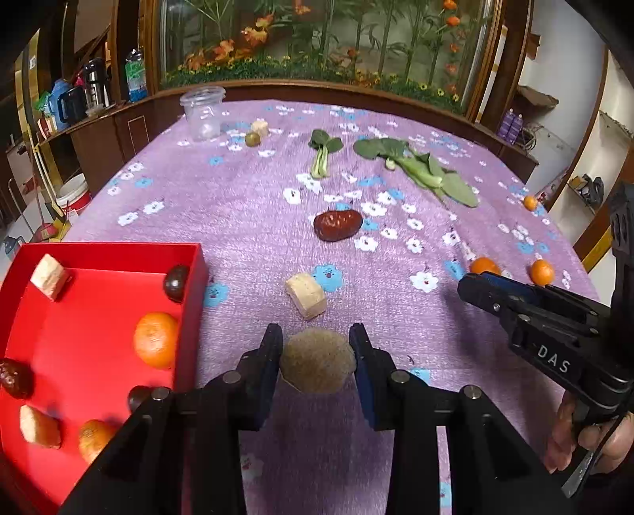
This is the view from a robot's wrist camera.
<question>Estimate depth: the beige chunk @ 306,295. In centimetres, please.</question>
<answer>14.6 centimetres from the camera.</answer>
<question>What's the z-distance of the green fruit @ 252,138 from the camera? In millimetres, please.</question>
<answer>The depth is 315 millimetres.</answer>
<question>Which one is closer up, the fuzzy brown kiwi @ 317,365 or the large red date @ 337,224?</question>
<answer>The fuzzy brown kiwi sits closer.</answer>
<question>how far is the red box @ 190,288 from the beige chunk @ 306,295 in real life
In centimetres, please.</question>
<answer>About 7.1 centimetres.</answer>
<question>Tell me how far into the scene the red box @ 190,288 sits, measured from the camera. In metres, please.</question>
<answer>The camera is 0.132 metres from the red box @ 190,288.</answer>
